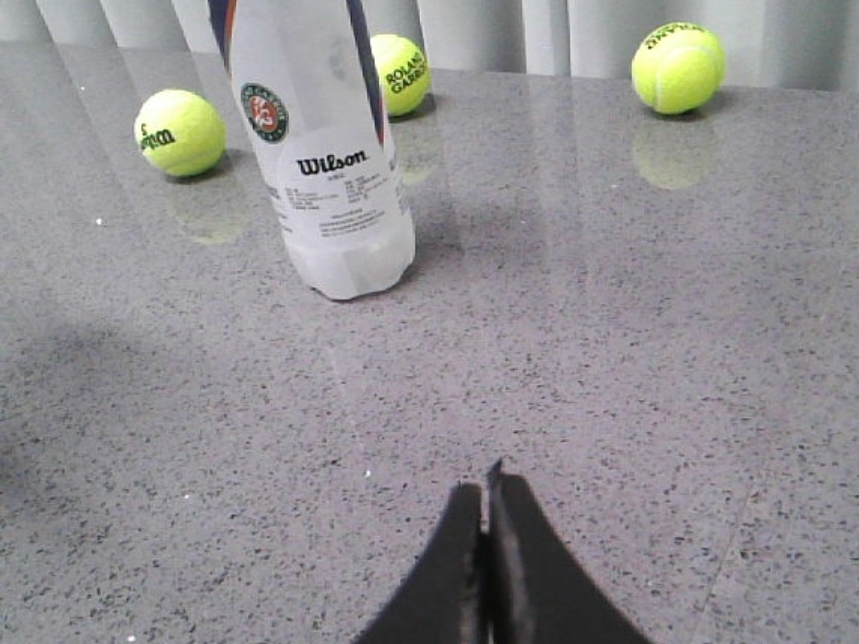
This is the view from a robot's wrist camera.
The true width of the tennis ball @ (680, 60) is 6.8 cm.
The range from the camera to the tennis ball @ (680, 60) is 55.2 cm.
